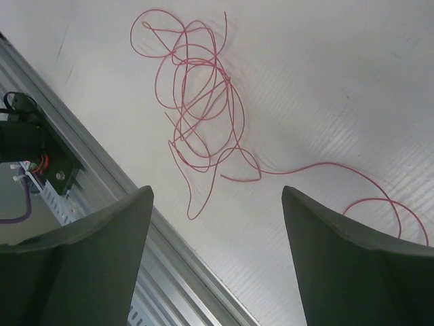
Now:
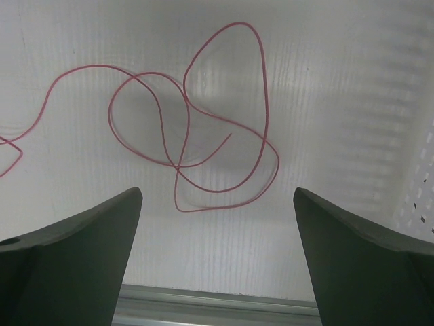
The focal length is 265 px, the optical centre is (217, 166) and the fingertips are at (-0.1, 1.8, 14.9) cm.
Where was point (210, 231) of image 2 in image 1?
out of view
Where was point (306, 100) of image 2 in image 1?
out of view
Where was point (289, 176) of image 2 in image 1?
out of view
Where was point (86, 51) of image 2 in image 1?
[366, 162]
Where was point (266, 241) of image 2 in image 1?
out of view
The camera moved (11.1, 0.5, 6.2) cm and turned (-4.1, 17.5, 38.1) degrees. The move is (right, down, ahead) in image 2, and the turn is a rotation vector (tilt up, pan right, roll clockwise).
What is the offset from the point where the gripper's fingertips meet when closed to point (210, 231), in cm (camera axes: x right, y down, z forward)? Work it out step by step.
Match in image 1: out of view, so can't triangulate
Estimated depth ≈ 21.4 cm
Right of the camera = (x - centre x) * depth / focal length = (210 - 217) * 21.4 / 265 = -0.6 cm
Down from the camera = (y - centre y) * depth / focal length = (231 - 166) * 21.4 / 265 = 5.2 cm
From the fingertips = (right, down, depth) - fingertips = (-0.6, 5.2, 21.4) - (-0.1, 1.8, 14.9) = (-0.5, 3.4, 6.5) cm
Between the fingers? no
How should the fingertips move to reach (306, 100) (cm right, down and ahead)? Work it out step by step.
Match in image 1: out of view, so can't triangulate
Estimated depth ≈ 17.7 cm
Right of the camera = (x - centre x) * depth / focal length = (306 - 217) * 17.7 / 265 = 5.9 cm
Down from the camera = (y - centre y) * depth / focal length = (100 - 166) * 17.7 / 265 = -4.4 cm
From the fingertips = (right, down, depth) - fingertips = (5.9, -4.4, 17.7) - (-0.1, 1.8, 14.9) = (6.0, -6.2, 2.8) cm
Between the fingers? no
